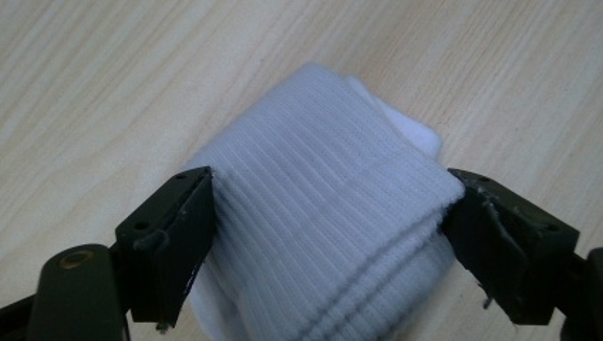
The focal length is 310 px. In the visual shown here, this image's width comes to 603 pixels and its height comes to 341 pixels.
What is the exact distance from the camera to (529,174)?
0.122 metres

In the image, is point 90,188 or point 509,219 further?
point 90,188

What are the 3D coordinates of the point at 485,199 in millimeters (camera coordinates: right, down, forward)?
(45, 7, 75)

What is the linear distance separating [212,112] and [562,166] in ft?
0.472

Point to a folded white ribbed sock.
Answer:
(327, 213)

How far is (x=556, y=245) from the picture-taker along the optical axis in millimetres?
62

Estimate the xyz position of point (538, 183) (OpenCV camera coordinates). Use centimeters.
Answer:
(9.4, 0.5, 12.2)

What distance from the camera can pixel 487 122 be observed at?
12.6 cm

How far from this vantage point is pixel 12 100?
133mm

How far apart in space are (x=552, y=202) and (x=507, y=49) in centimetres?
6.6

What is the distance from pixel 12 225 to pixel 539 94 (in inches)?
8.80

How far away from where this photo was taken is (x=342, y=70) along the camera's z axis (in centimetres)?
13.1

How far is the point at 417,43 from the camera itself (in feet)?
0.434

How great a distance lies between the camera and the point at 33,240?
4.86 inches

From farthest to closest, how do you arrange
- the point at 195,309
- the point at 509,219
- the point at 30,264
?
the point at 30,264
the point at 195,309
the point at 509,219

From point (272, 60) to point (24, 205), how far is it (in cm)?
11.9

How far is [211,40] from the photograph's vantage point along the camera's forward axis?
13.5 centimetres

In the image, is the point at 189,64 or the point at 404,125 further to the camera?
the point at 189,64
